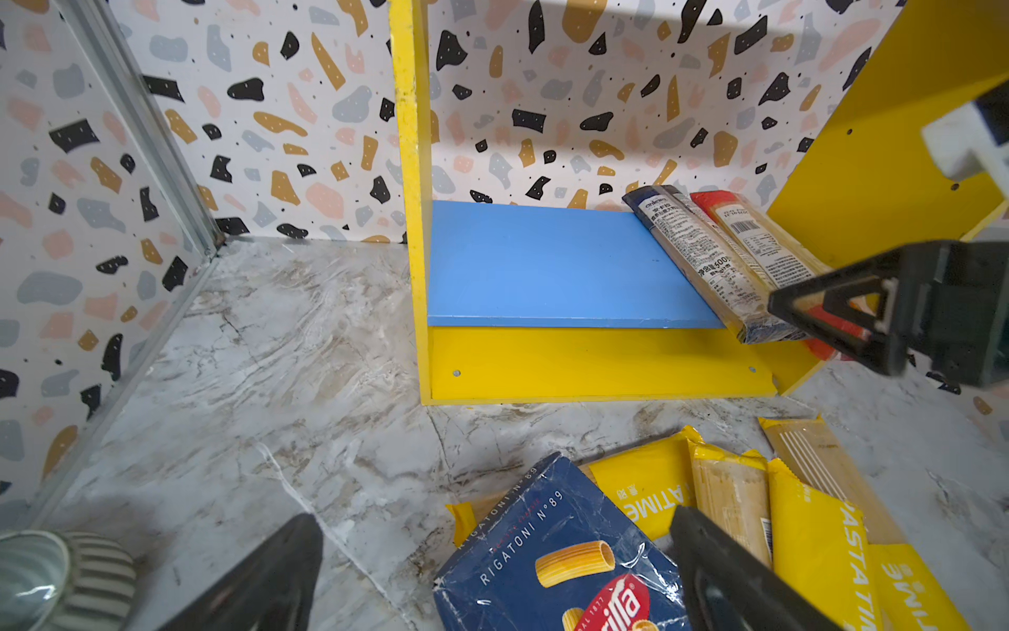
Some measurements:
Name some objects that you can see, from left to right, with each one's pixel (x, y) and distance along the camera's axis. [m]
- dark blue pasta box: [555, 553]; 0.264 m
- yellow pasta package: [647, 482]; 0.371 m
- dark blue noodle package: [724, 274]; 0.372 m
- yellow pasta package: [731, 489]; 0.337 m
- yellow pasta package: [820, 546]; 0.306 m
- yellow shelf: [868, 184]; 0.397 m

